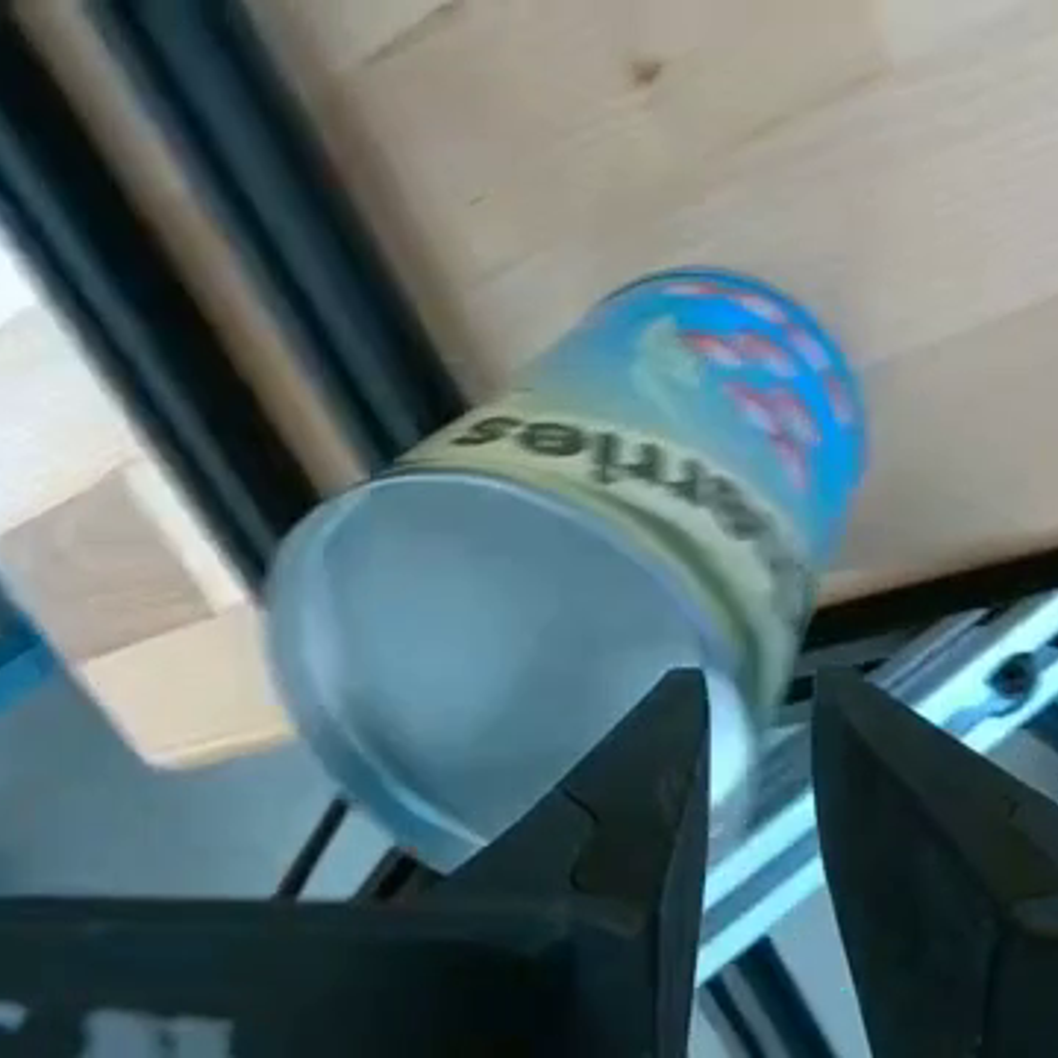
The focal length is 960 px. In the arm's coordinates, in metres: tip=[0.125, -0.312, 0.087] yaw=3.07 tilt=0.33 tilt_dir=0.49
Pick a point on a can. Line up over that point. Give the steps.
Can: at (583, 548)
Spot straight below the gripper: (799, 549)
Offset right in the image ≈ -0.026 m
Offset up in the image ≈ 0.008 m
Image right, in the arm's axes = (cos(yaw), sin(yaw)) = (cos(3.07), sin(3.07)) = (-0.997, 0.072)
Image up, in the arm's axes = (-sin(yaw), cos(yaw)) = (-0.072, -0.997)
Move = offset right × image right + offset up × image up = -0.026 × (-0.997, 0.072) + 0.008 × (-0.072, -0.997) = (0.025, -0.010) m
New position = tip + move = (0.125, -0.312) + (0.025, -0.010) = (0.150, -0.322) m
Length of the move = √(0.025² + (-0.010)²) = 0.027 m
Lined up before moving (within 0.02 m)? 0.027 ≥ 0.02, so no
